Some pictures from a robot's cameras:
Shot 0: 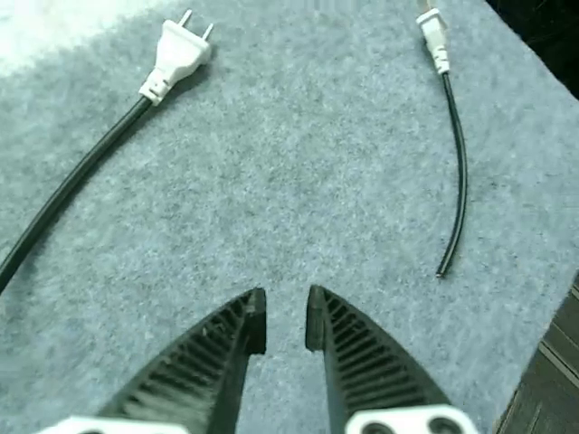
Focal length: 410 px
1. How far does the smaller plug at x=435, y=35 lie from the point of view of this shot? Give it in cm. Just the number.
26.2
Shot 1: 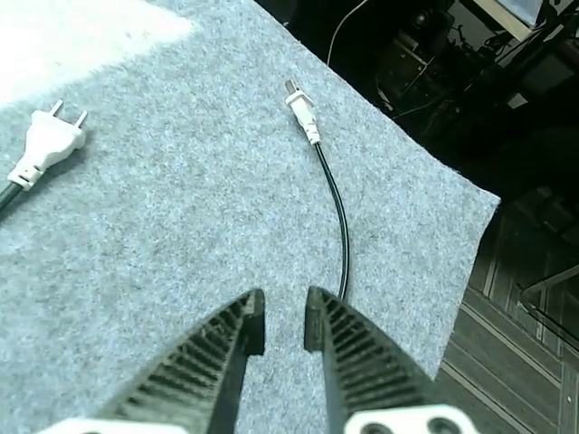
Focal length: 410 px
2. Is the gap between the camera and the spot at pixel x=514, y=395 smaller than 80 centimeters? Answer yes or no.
no
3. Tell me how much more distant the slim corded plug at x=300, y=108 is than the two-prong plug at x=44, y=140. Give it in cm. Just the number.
9.5
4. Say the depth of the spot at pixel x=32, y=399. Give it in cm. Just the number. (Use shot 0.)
14.7
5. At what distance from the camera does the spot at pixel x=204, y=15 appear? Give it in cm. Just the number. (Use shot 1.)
31.8
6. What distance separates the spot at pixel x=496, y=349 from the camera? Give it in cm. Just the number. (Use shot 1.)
127.0
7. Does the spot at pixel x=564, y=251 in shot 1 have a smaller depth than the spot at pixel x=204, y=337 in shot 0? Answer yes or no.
no
